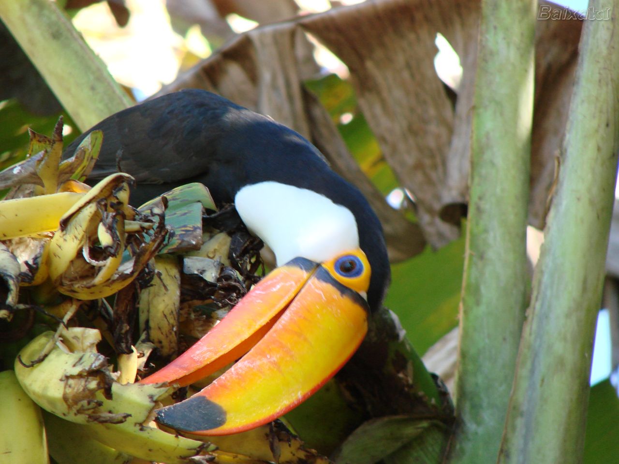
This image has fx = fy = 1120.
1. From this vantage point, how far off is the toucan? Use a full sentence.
The camera's distance to the toucan comes out to 90cm.
